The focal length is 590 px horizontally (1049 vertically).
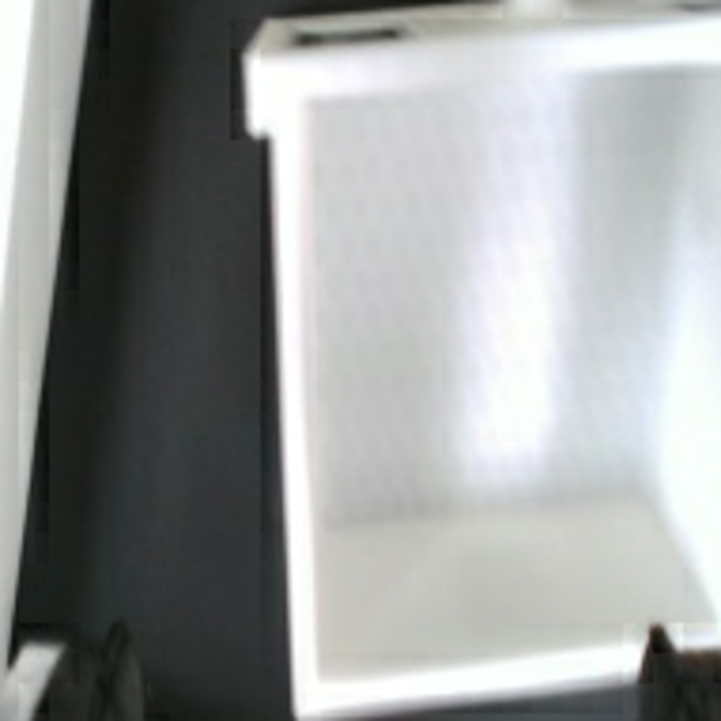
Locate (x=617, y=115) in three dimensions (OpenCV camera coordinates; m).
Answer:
(0.060, -0.032, 0.141)

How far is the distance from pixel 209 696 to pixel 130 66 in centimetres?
9.9

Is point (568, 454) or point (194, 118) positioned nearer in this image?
point (194, 118)

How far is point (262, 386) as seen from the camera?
0.153 metres

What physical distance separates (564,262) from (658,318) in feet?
0.088

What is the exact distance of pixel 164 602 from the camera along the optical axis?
0.538 feet

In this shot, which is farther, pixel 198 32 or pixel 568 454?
pixel 568 454

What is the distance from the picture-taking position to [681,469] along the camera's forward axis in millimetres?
162

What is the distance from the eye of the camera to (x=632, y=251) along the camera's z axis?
14.8 cm

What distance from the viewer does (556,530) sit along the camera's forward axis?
0.540ft

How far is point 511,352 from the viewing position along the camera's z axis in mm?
153

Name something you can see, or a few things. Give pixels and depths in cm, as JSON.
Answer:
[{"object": "open-top tray", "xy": [496, 318], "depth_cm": 15.0}]

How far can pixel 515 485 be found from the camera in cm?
16.1

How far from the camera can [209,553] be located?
6.36 inches

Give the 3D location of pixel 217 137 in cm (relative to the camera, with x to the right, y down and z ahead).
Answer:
(-3.3, -2.9, 13.9)

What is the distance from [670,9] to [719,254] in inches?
1.51

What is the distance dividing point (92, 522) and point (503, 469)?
0.110 m
